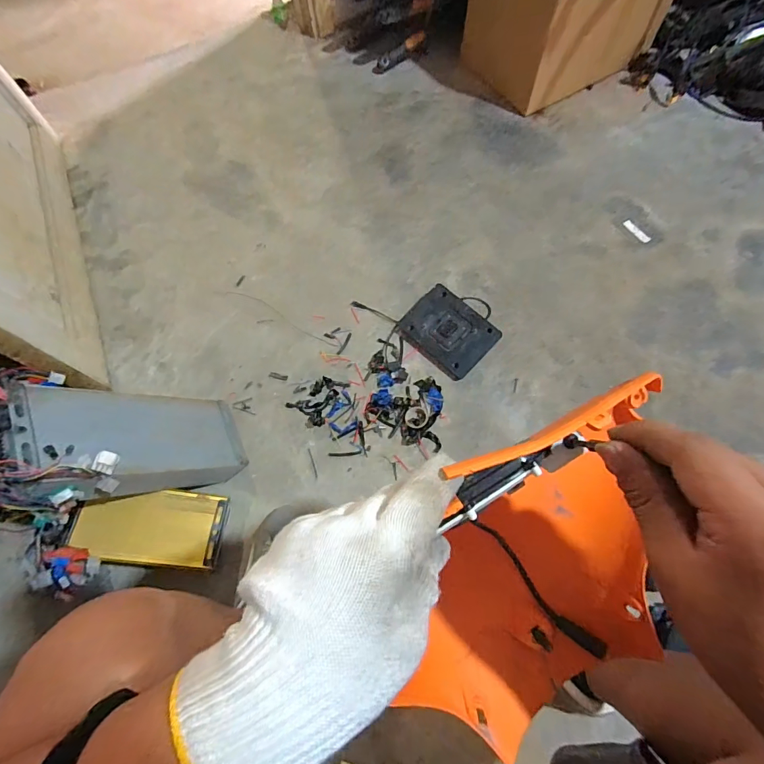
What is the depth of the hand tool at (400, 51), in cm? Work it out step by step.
Edges: (373, 72), (426, 36)
Physical size across the line of sight ~ 17.9 cm
Size in the image = sqrt((426 - 373)**2 + (72 - 36)**2) = 64 px
Focal length ~ 420 px
Distance = focal length * physical size / size in the image = 420 * 17.9 / 64 = 117.5 cm
